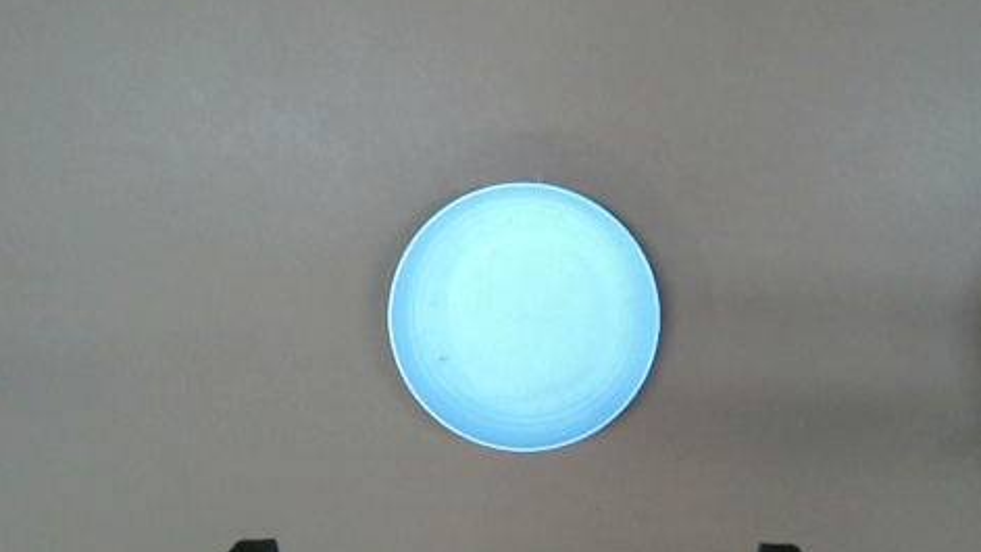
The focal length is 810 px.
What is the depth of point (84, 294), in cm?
61.7
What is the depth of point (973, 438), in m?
0.626
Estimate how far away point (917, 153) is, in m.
0.603
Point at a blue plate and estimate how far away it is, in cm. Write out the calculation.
Position in the image: (523, 319)
Edges: (388, 317), (659, 317)
Apparent span = 659 − 388 = 271 px
Physical span ≈ 19.9 cm
Depth = focal length × physical span ÷ apparent span = 810 × 19.9 ÷ 271 = 59.5 cm
